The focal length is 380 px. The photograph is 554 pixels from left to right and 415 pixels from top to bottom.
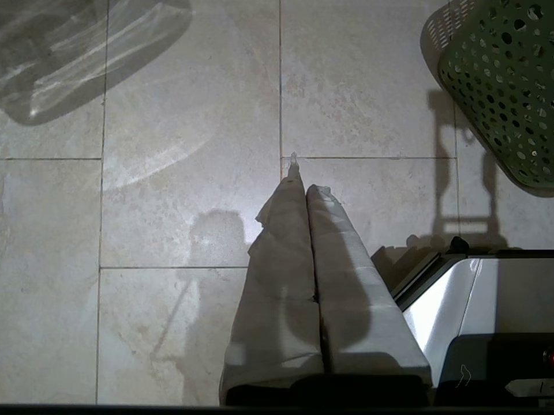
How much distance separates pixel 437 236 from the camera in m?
0.69

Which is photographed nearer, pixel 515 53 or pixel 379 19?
pixel 515 53

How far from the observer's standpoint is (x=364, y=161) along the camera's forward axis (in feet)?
2.30

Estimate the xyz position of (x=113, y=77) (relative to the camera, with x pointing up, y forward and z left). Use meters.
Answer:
(0.247, 0.698, 0.310)

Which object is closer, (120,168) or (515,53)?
(515,53)

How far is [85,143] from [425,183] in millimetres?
639

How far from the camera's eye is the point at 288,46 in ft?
2.34

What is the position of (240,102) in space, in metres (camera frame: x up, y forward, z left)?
(0.199, 0.702, 0.069)

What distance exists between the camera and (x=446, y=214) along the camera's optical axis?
2.284 ft

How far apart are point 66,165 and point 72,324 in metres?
0.29

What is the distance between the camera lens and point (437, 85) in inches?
28.15

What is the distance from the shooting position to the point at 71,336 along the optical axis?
65.5cm

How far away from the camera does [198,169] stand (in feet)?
2.26

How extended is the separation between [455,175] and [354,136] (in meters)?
0.20

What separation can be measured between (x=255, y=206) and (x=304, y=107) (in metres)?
0.21

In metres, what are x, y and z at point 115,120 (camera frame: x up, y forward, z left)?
(0.163, 0.691, 0.304)

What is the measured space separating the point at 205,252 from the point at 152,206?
130 millimetres

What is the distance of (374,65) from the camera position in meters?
0.72

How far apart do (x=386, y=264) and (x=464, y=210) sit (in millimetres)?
180

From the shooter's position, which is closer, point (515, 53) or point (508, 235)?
point (515, 53)

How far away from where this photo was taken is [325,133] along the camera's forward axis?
0.70 meters
